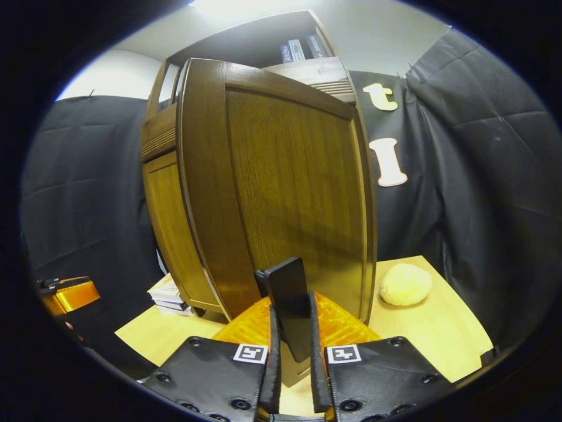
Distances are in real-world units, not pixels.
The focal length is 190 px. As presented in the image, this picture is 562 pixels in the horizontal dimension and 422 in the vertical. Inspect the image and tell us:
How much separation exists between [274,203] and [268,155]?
0.134 ft

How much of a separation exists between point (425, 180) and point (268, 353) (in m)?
0.922

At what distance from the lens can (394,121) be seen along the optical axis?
65.9 cm

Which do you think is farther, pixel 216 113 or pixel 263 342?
pixel 216 113

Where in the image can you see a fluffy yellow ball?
(405, 285)

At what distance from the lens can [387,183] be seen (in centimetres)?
72.9

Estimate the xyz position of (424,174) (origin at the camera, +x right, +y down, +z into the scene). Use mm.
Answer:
(647, -194, 657)

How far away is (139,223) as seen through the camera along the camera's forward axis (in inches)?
20.80

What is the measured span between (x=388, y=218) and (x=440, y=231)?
30.3 cm

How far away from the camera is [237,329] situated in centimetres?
8.1

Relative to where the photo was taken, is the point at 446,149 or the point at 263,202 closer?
the point at 263,202

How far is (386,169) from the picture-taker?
2.360 feet

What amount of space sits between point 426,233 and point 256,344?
93.8 cm

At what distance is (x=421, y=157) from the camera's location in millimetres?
646

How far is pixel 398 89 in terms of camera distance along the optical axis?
607mm

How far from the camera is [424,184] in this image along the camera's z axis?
663 mm

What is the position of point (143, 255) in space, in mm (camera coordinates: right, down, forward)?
(-511, 177, 535)
